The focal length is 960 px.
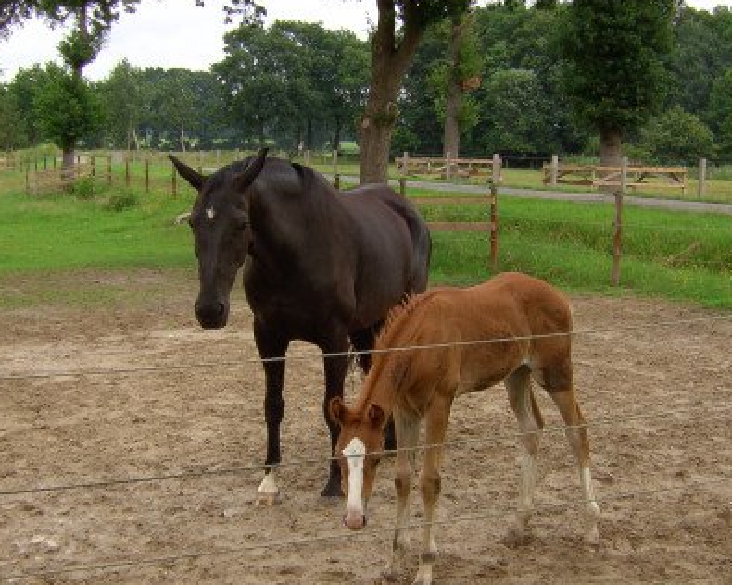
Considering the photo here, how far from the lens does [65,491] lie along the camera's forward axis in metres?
6.26

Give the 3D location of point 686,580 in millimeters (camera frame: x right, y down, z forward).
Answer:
(1646, 1480, 4891)

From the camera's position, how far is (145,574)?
5.03 m

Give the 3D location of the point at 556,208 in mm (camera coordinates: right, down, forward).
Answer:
(4600, -2027, 23198)

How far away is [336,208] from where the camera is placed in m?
6.84

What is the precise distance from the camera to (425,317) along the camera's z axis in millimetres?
5092

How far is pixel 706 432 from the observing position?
301 inches

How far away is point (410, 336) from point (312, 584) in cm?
138

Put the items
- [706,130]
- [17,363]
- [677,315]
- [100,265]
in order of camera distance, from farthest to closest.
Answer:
[706,130] → [100,265] → [677,315] → [17,363]

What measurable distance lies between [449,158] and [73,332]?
28012mm

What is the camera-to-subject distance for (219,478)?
6.66 meters

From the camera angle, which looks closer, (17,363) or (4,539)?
(4,539)

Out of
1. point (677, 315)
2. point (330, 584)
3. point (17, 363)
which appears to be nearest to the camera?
point (330, 584)

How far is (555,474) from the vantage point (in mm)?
6706

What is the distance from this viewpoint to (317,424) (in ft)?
26.6

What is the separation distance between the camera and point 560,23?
36.3m

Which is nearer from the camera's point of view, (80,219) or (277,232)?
(277,232)

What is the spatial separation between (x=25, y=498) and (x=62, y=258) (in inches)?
538

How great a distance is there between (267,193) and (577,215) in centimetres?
1592

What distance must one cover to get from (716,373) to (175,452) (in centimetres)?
550

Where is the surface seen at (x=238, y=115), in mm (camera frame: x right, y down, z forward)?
(-10584, -14621, 79540)

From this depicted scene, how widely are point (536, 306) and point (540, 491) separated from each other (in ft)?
4.75

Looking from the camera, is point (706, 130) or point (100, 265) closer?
point (100, 265)
